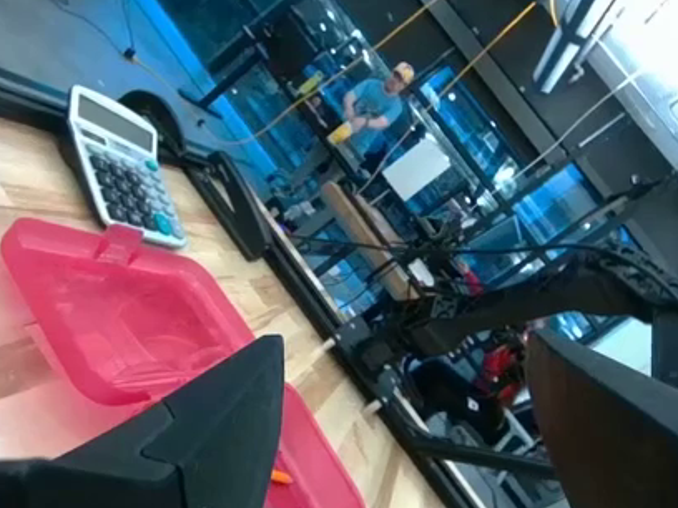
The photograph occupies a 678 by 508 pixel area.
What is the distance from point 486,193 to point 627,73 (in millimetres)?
1346

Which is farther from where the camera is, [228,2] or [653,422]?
[228,2]

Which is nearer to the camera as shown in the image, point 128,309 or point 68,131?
point 128,309

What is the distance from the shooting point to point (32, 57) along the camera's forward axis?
8.087 ft

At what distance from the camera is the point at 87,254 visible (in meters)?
0.39

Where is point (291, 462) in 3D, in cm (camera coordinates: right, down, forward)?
(-4.0, 17.7, 45.4)

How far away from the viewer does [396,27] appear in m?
3.83

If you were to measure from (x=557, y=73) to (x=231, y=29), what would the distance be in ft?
7.62

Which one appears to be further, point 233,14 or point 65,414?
point 233,14

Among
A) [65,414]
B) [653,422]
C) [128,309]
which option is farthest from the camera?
[128,309]

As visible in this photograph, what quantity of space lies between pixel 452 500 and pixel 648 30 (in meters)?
3.65

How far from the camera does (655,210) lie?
3.76 m

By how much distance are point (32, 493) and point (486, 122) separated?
387.8 centimetres

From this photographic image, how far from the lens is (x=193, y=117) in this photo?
3644 millimetres

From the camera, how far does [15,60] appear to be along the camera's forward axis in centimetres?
232.9

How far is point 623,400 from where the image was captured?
7.2 cm

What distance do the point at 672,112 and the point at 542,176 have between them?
39.67 inches

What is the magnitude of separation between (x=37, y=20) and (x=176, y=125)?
266.8cm

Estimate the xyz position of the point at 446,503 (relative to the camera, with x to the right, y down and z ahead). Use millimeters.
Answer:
(151, 353, 746)

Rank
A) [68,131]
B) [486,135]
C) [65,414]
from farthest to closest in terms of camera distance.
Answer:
[486,135] > [68,131] > [65,414]

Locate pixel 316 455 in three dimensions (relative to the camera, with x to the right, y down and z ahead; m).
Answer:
(-0.019, 0.171, 0.453)

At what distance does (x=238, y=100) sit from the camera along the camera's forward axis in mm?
3882

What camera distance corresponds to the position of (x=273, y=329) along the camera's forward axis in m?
0.65
